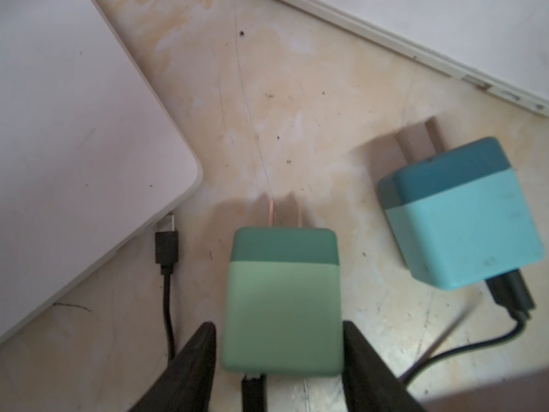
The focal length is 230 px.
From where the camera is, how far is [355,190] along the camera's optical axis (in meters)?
0.112

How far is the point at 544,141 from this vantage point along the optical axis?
10.8cm

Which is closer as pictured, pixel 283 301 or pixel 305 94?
pixel 283 301

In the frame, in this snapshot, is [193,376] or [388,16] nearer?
[193,376]

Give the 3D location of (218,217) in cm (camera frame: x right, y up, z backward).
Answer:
(-2.8, -0.5, -11.5)

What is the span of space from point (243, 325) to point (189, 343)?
20 mm

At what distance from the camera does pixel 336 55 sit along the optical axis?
11.7 cm

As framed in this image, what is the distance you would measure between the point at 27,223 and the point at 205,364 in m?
0.103

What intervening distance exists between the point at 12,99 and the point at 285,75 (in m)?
0.134

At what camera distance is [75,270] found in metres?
0.105

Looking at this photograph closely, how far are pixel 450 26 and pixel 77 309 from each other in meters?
0.216

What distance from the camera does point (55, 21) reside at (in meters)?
0.113

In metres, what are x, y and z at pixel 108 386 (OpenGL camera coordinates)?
(-0.081, -0.082, -0.114)

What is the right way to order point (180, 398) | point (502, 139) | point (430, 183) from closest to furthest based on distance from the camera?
point (180, 398), point (430, 183), point (502, 139)

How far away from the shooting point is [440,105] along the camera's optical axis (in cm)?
11.2

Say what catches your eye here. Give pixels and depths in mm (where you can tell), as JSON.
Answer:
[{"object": "closed white laptop", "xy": [50, 142], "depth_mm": 109}, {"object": "stained beige counter", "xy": [281, 89], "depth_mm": 117}, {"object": "black cable plug", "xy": [166, 247]}, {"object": "green charger", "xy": [283, 302], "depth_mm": 80}]

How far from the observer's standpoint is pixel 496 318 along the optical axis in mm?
105

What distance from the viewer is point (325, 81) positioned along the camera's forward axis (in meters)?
0.116
